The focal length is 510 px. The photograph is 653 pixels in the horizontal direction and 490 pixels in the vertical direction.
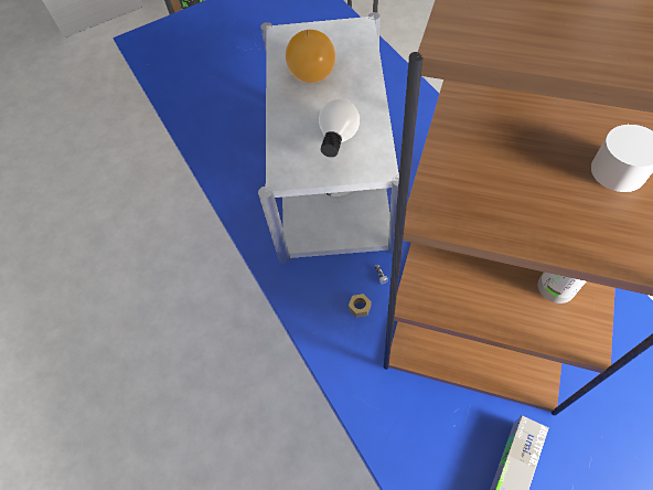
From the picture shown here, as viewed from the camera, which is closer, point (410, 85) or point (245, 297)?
point (410, 85)

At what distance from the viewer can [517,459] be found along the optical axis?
0.65 m

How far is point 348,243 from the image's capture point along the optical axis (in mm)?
874

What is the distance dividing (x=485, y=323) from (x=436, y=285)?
75 mm

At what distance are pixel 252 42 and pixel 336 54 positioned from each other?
0.41 metres

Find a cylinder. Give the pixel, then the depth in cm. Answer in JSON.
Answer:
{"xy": [628, 158], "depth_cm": 43.1}

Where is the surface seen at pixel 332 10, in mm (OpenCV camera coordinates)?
(15, -555, 1238)

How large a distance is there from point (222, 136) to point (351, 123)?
0.41 metres

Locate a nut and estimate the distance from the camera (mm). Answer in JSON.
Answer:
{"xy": [356, 300], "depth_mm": 821}

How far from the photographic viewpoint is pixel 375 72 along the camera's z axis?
840 mm

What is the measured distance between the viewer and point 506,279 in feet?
2.02

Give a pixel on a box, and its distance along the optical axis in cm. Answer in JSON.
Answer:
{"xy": [511, 485], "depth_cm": 63.2}

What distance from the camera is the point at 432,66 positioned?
0.30 metres

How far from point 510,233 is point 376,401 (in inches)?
15.57

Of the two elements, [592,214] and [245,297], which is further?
[245,297]

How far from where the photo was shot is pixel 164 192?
1.95 meters

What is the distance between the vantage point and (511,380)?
0.73 m

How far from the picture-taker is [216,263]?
176.7 centimetres

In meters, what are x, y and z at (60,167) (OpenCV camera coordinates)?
(-1.060, -0.307, 2.058)

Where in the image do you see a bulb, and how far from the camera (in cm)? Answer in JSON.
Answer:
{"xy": [338, 125], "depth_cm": 71.9}
